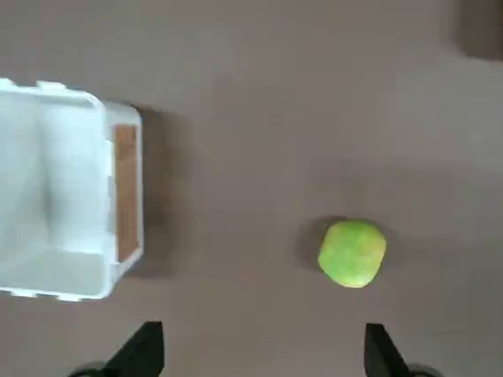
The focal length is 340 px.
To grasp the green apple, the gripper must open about 7 centimetres.
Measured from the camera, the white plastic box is 45 centimetres away.
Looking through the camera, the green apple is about 39 centimetres away.
